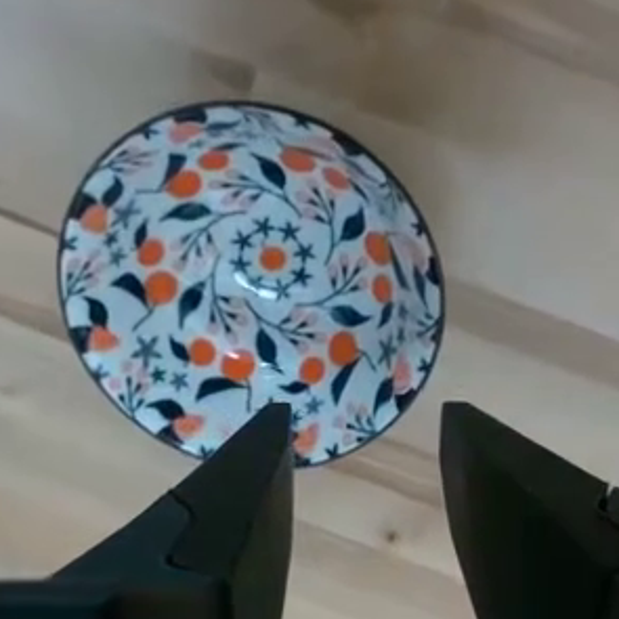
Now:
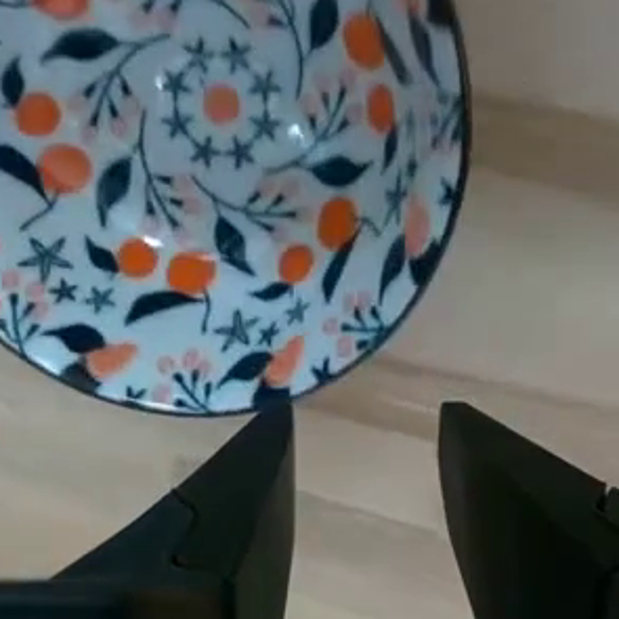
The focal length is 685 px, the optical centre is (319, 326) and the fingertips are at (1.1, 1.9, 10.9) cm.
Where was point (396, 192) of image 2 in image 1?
[388, 346]
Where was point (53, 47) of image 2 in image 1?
[169, 212]
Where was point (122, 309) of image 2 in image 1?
[193, 389]
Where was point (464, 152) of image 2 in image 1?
[437, 345]
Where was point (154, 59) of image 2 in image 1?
[232, 224]
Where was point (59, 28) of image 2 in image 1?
[177, 202]
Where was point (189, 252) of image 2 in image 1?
[237, 351]
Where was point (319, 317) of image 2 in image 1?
[330, 414]
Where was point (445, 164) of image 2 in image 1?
[424, 349]
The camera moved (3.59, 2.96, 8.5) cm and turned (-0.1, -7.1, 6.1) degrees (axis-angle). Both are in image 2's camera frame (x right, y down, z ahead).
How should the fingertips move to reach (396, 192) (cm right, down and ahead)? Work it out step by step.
Same point in image 1: (388, 346)
Lens distortion: small
With the camera's turn undone = (388, 346) rotated by (0.1, 7.1, -6.1) degrees = (477, 333)
Disparity in y = 333 - 192 = 141 px
Pixels from centre = 333 - 326 = 7 px
Depth = (focal length · move down - pixels from centre · move ahead) / disparity = (685 · 2.96 - 7 · 8.5) / 141 = (2027.6 - 59.5) / 141 = 1968.1 / 141 = 14.0 cm
Right of the camera = (x - centre x) · depth / focal length = (396 - 319) · 14.0 / 685 = 1.6 cm
Down from the camera = (y - centre y) · depth / focal length = (192 - 326) · 14.0 / 685 = -2.7 cm
Offset = (right, down, depth) - fingertips = (1.6, -2.7, 14.0) - (1.1, 1.9, 10.9) = (0.5, -4.6, 3.1) cm
If I closed now, would that point be between the fingertips? no
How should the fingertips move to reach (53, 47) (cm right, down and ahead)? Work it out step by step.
Same point in image 1: (169, 212)
Lens distortion: small
With the camera's turn undone = (169, 212) rotated by (0.1, 7.1, -6.1) degrees = (245, 225)
Disparity in x = 245 - 53 = 192 px
Pixels from centre = 245 - 319 = -74 px
Depth = (focal length · move right - pixels from centre · move ahead) / disparity = (685 · 3.59 - (-74) · 8.5) / 192 = (2459.15 - (-629)) / 192 = 3088.15 / 192 = 16.1 cm
Right of the camera = (x - centre x) · depth / focal length = (53 - 319) · 16.1 / 685 = -6.3 cm
Down from the camera = (y - centre y) · depth / focal length = (47 - 326) · 16.1 / 685 = -6.6 cm
Offset = (right, down, depth) - fingertips = (-6.3, -6.6, 16.1) - (1.1, 1.9, 10.9) = (-7.4, -8.5, 5.2) cm
If I closed now, would that point be between the fingertips? no
